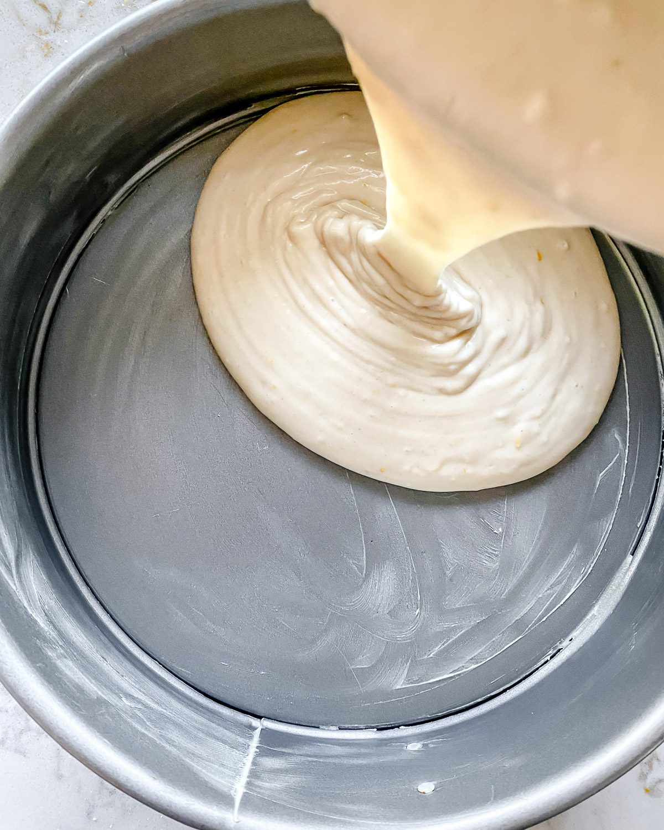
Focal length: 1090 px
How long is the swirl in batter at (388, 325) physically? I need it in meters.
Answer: 0.165 meters
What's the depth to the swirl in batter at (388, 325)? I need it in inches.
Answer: 15.4 inches
